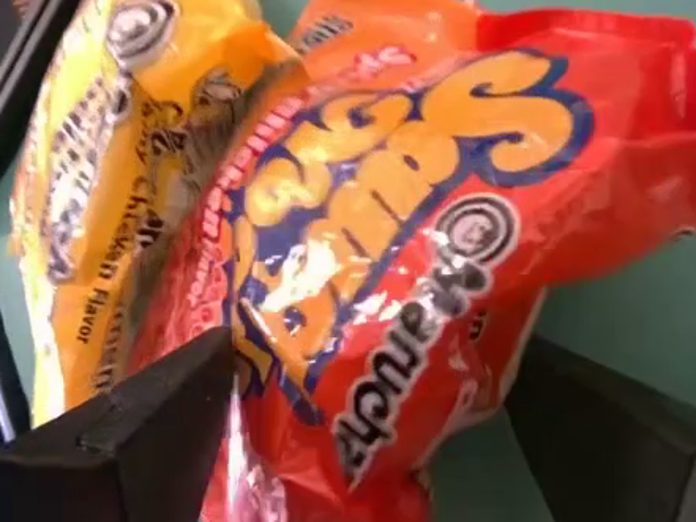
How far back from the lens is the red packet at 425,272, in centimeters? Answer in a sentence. Measured from the camera, the red packet at 425,272 is 7.5 cm away.
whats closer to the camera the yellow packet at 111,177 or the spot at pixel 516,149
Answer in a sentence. Of the yellow packet at 111,177 and the spot at pixel 516,149, the camera is closer to the spot at pixel 516,149.
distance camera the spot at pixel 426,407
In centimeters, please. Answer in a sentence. In camera coordinates, the spot at pixel 426,407 has a depth of 7.9 cm.
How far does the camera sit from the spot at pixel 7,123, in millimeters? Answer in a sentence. Measured from the camera, the spot at pixel 7,123 is 245 mm away.
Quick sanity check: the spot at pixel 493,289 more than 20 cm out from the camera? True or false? False
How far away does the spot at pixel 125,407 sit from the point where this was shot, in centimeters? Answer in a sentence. The z-distance from the camera to the spot at pixel 125,407 is 6.8 cm.
